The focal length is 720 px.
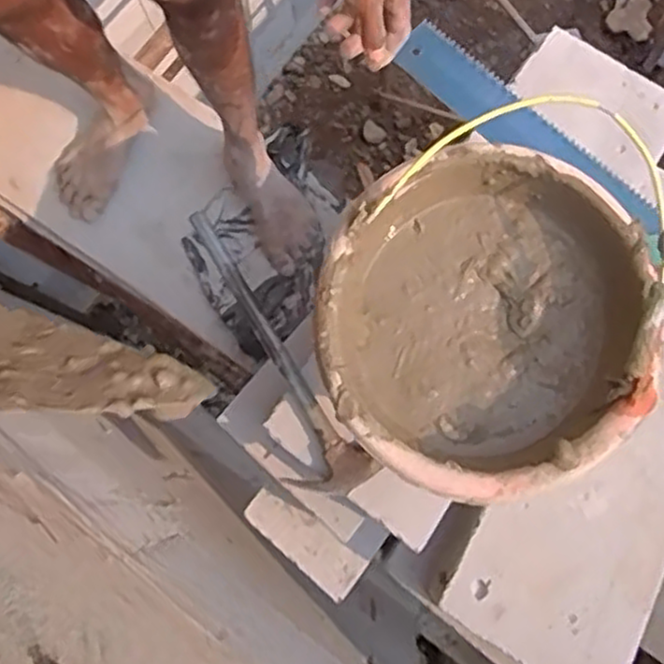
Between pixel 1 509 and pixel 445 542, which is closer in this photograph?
pixel 1 509

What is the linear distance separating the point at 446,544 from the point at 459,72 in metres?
0.547

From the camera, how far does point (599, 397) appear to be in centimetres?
62.5

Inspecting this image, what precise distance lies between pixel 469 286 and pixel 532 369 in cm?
9.1

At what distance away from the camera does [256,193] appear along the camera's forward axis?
1033mm

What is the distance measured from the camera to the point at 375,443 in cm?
58.7

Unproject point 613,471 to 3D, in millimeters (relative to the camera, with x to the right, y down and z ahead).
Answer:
(318, 147, 855)

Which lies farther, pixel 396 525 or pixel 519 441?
pixel 396 525

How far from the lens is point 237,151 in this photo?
3.248ft

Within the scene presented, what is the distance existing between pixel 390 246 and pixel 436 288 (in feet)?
0.188

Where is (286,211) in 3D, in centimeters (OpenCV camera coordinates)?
(-6.8, -18.7, 107.2)

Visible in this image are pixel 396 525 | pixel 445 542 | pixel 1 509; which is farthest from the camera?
pixel 445 542

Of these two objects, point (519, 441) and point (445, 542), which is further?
point (445, 542)

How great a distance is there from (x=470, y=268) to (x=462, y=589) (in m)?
0.367

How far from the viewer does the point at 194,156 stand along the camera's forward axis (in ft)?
3.606

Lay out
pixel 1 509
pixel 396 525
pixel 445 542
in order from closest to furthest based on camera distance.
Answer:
pixel 1 509, pixel 396 525, pixel 445 542

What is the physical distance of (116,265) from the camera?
1103mm

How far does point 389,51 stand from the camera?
58.5cm

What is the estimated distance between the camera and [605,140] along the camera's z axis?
0.822 m

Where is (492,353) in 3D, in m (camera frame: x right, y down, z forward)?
(0.144, 0.014, 0.661)

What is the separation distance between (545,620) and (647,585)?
118mm

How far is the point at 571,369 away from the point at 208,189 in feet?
2.184

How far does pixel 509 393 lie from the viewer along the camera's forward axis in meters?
0.653
